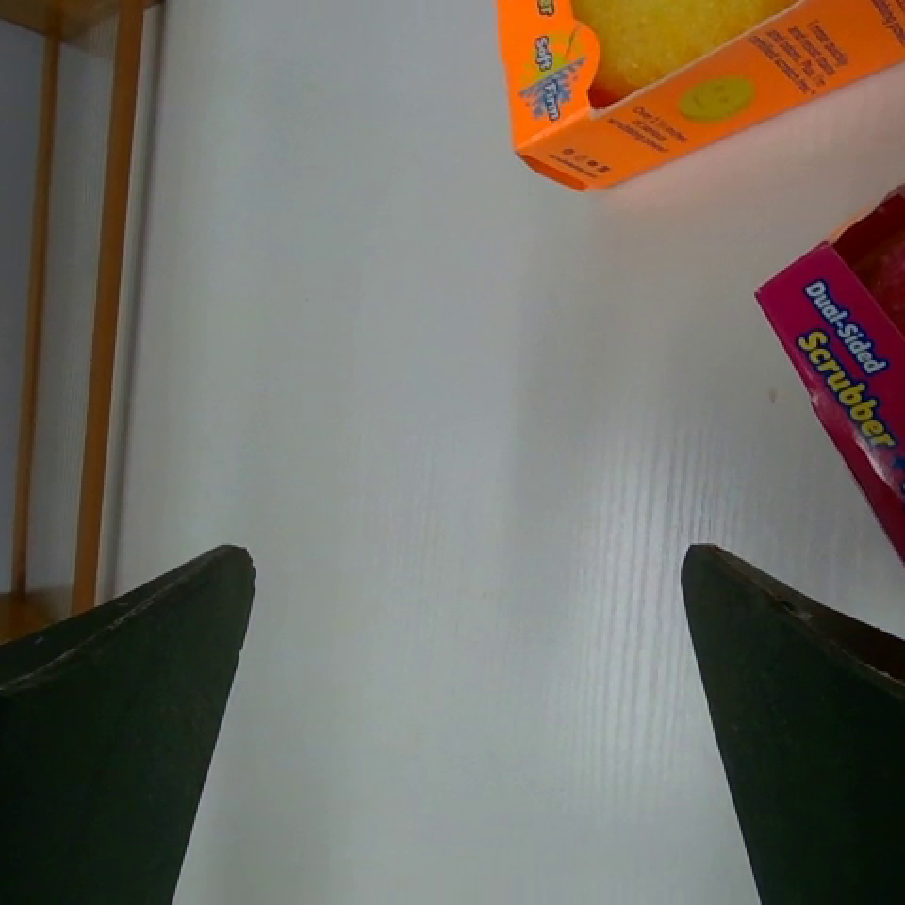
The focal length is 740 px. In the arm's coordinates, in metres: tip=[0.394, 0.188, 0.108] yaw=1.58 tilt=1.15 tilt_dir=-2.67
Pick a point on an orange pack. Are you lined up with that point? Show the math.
Orange pack: pixel (819, 46)
Spot straight below the gripper: (689, 548)
Offset right in the picture ≈ 0.052 m
Offset up in the picture ≈ 0.117 m
Picture right, in the arm's axes = (cos(yaw), sin(yaw)) = (cos(1.58), sin(1.58)) = (-0.009, 1.000)
Picture up, in the arm's axes = (-sin(yaw), cos(yaw)) = (-1.000, -0.009)
Move = offset right · picture right + offset up · picture up = 0.052 · (-0.009, 1.000) + 0.117 · (-1.000, -0.009) = (-0.117, 0.051) m
Goal = tip + move = (0.394, 0.188) + (-0.117, 0.051) = (0.277, 0.239) m
Length of the move = √((-0.117)² + 0.051²) = 0.128 m
Lined up (within 0.02 m)? 0.128 ≥ 0.02, so no
